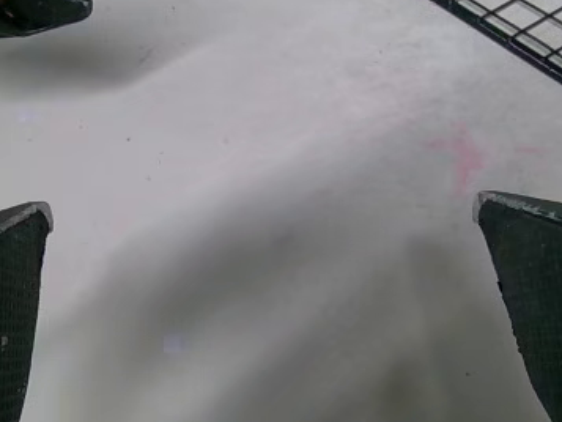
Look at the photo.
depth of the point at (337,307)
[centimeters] 14.6 centimeters.
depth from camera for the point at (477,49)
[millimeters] 190 millimeters.
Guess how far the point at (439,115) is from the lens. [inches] 7.0 inches.
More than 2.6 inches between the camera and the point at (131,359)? Yes.
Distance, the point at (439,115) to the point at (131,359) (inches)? 4.1 inches.
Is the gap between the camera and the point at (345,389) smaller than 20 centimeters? Yes.
